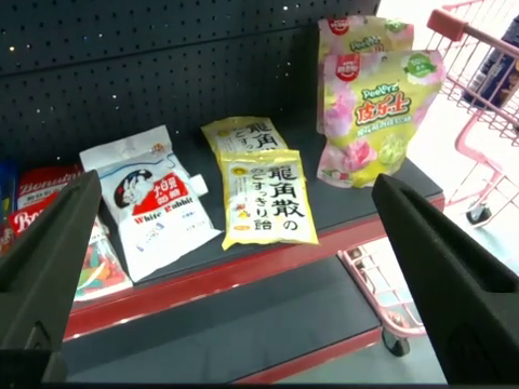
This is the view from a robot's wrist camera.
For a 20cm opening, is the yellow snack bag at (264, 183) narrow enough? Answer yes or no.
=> yes
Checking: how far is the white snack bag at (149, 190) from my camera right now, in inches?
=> around 19.9in
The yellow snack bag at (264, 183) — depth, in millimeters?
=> around 543mm
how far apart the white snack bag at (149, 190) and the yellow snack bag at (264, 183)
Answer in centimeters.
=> around 17.3cm
